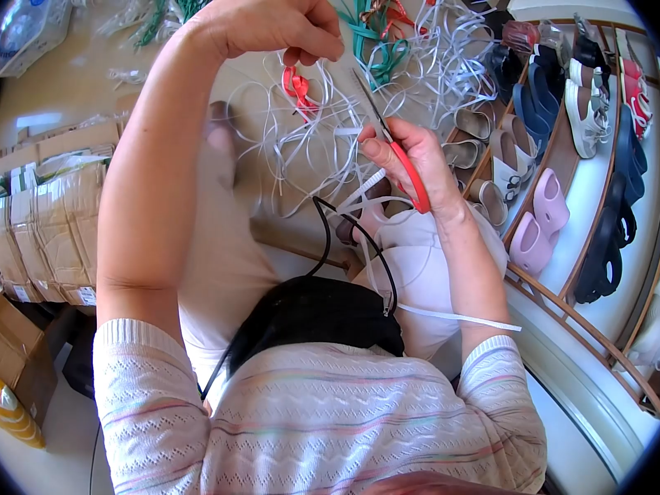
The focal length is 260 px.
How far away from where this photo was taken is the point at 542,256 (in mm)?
423

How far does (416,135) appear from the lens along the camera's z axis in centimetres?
21.8

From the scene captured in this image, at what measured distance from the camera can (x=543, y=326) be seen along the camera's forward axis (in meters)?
0.44

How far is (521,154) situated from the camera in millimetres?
505

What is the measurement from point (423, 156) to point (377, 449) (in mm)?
256

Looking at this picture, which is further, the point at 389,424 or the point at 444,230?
the point at 444,230

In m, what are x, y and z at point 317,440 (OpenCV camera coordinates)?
(-0.007, 0.136, 0.141)

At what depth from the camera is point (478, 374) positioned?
229 millimetres

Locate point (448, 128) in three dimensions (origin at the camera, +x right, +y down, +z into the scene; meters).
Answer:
(0.396, -0.387, 0.710)

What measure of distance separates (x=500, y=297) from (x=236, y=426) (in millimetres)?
325

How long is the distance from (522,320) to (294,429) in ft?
2.02

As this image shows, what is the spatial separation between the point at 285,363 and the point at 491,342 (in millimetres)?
239

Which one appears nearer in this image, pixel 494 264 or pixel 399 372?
pixel 399 372

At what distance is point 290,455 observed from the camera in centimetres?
12.6

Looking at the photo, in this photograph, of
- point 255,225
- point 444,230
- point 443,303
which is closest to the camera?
point 444,230

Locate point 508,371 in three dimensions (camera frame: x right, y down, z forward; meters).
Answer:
(0.197, 0.137, 0.204)

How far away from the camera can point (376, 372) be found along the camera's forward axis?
0.745ft

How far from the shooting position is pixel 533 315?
1.541 feet

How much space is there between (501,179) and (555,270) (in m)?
0.32

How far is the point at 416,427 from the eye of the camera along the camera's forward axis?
168mm

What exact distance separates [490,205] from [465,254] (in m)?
0.43

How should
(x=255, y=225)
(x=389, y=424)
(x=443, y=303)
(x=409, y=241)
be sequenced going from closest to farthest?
(x=389, y=424), (x=443, y=303), (x=409, y=241), (x=255, y=225)

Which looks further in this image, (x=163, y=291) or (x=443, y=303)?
(x=443, y=303)
